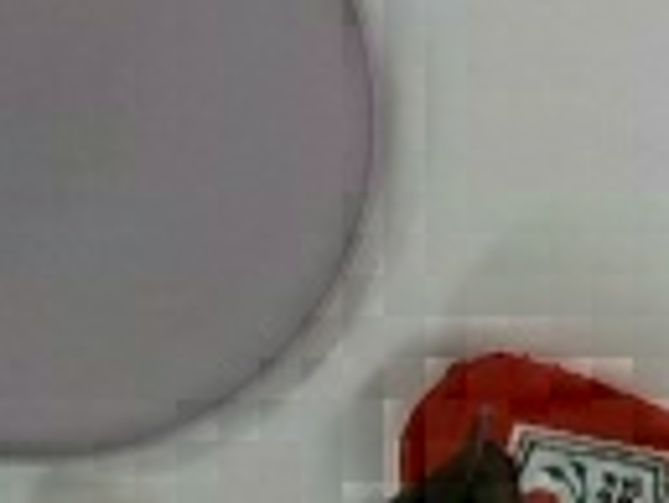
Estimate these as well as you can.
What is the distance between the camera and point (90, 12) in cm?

55.7

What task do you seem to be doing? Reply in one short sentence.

I seem to be handling a packet with a printed label, perhaps to pick it up or move it, though one photo can't confirm that.

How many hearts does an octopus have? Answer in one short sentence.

An octopus has three hearts.

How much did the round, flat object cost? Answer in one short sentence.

I can't tell its price from a photo.

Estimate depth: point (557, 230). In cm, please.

58.2

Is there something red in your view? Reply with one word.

Yes

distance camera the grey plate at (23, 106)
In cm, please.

55.8

